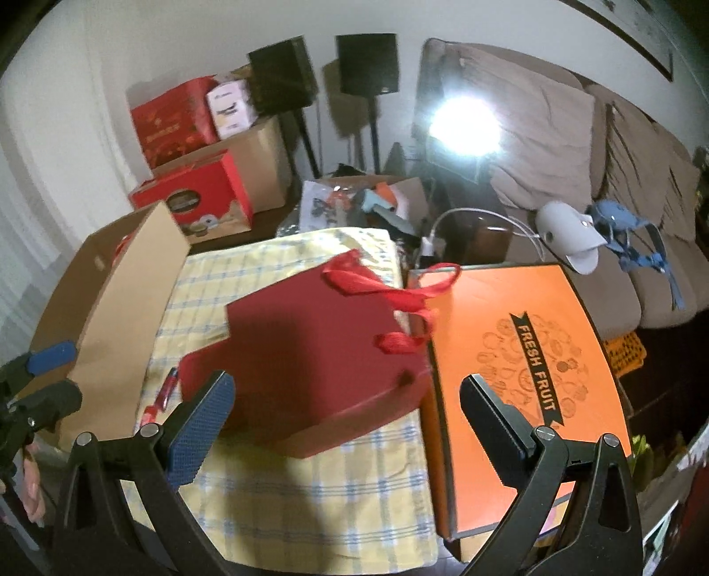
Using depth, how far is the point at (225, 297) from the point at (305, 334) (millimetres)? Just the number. 216
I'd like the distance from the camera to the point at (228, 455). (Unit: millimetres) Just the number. 217
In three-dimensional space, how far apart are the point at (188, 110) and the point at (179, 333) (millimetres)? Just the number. 599
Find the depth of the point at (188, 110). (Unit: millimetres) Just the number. 504
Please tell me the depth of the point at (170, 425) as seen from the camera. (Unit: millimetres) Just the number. 65
